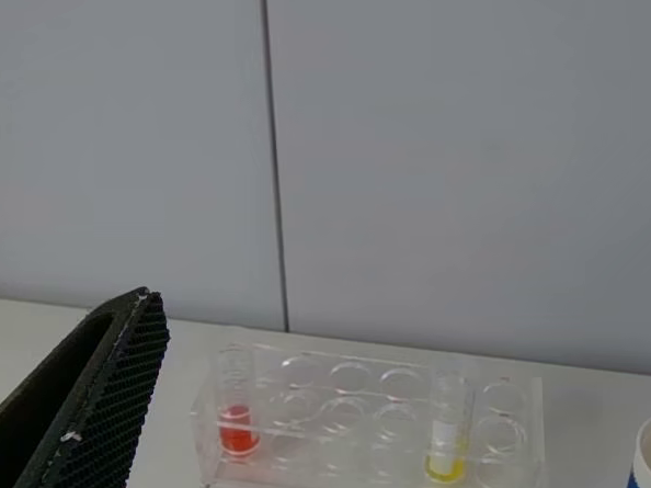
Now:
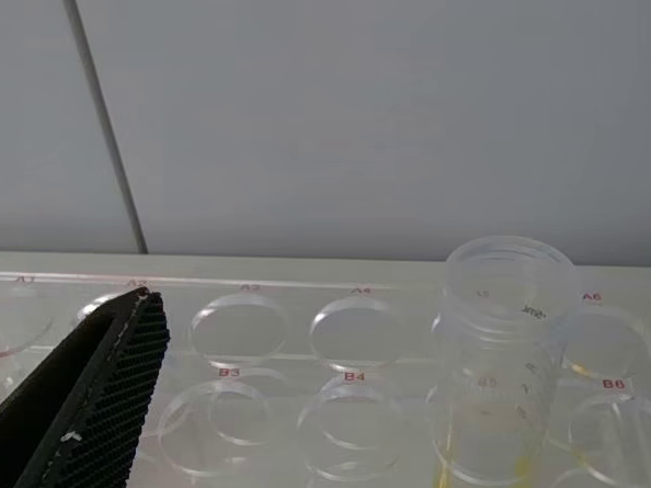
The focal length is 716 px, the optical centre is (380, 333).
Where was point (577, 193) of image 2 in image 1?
[526, 318]
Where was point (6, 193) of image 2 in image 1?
[220, 289]
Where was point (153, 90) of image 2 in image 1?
[310, 249]
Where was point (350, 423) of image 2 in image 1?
[392, 425]
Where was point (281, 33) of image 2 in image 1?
[377, 231]
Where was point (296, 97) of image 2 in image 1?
[381, 259]
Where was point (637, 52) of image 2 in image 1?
[554, 254]
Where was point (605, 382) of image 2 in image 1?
[503, 412]
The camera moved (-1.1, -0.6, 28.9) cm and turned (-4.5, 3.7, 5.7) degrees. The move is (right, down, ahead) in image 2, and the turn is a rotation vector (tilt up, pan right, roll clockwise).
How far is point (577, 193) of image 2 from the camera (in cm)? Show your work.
In image 1: (526, 318)
Lens distortion: small
With the camera's turn undone = (526, 318) rotated by (4.5, -3.7, -5.7) degrees = (474, 250)
Disparity in x = 474 - 577 = -103 px
Pixels from centre = 474 - 380 = 94 px
Depth = (focal length * move right - pixels from centre * move ahead) / disparity = (716 * (-1.1) - 94 * 28.9) / (-103) = (-787.6 - 2716.6) / (-103) = -3504.2 / (-103) = 34.0 cm
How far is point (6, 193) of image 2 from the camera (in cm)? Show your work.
In image 1: (220, 289)
Lens distortion: small
With the camera's turn undone = (220, 289) rotated by (4.5, -3.7, -5.7) degrees = (163, 250)
Disparity in x = 163 - 6 = 157 px
Pixels from centre = 163 - 380 = -217 px
Depth = (focal length * move right - pixels from centre * move ahead) / disparity = (716 * (-1.1) - (-217) * 28.9) / 157 = (-787.6 - (-6271.3)) / 157 = 5483.7 / 157 = 34.9 cm
